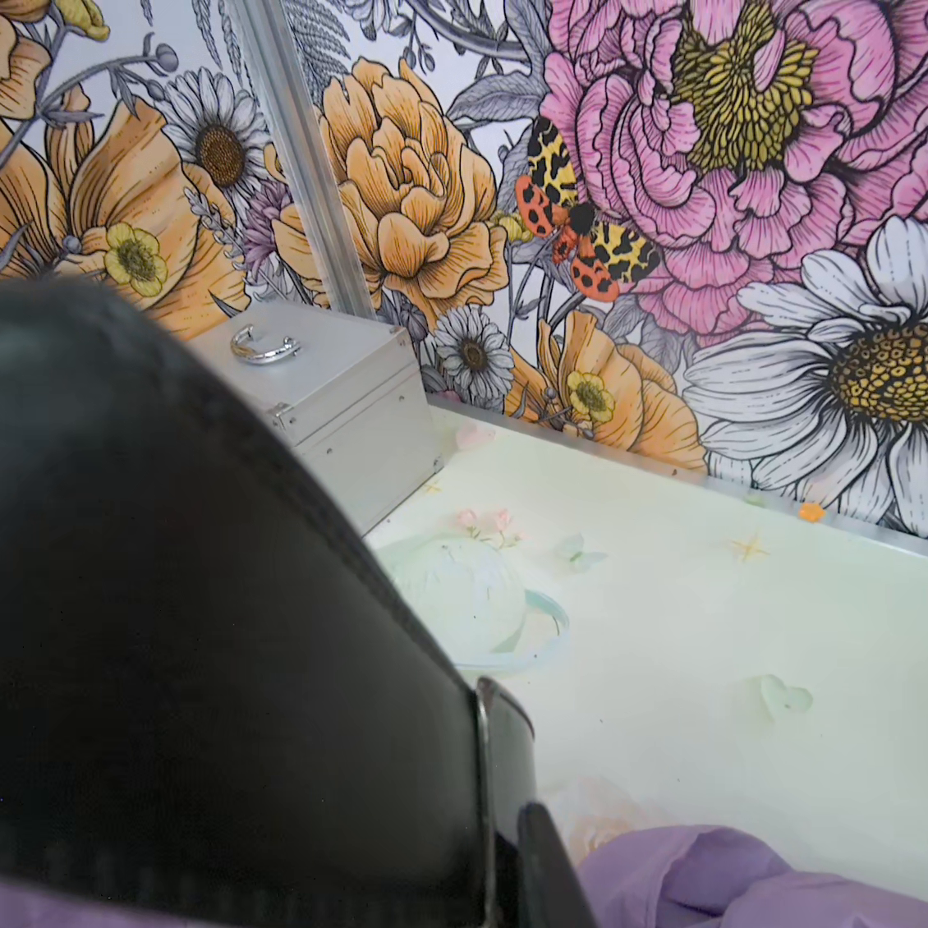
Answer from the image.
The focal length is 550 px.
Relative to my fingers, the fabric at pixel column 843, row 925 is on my right.
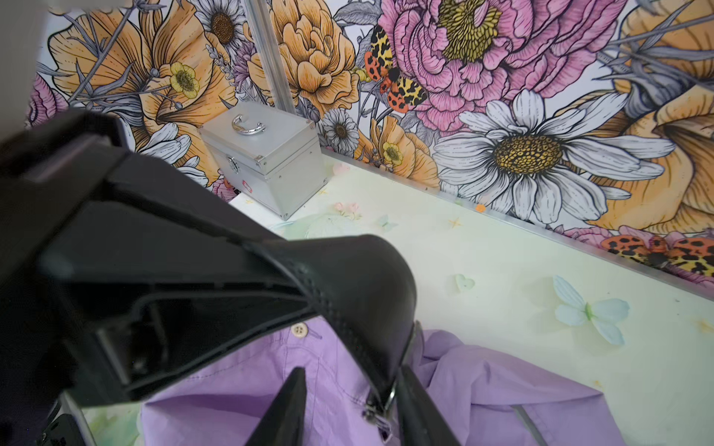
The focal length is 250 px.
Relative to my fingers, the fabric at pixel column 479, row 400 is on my right.
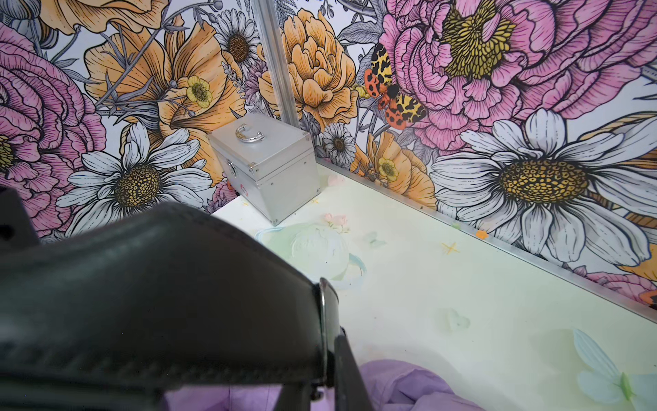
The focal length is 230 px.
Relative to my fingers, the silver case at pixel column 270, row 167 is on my left.
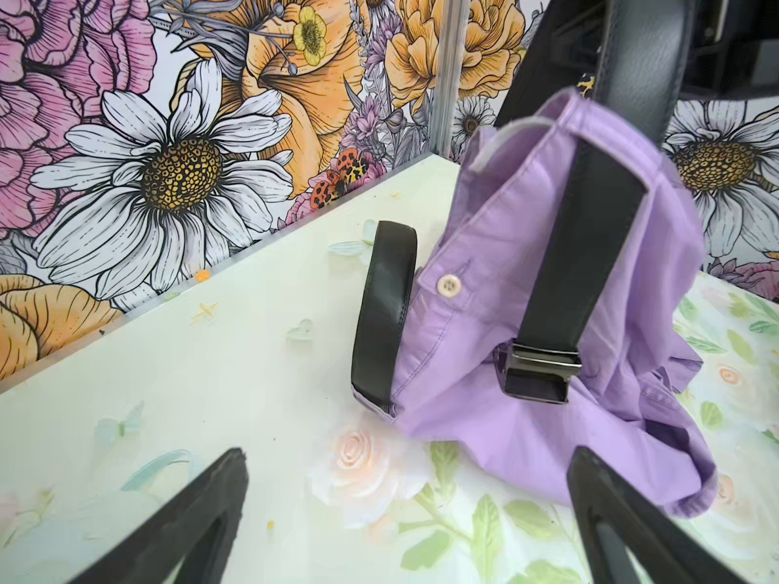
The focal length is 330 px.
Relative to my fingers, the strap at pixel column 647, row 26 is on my right.
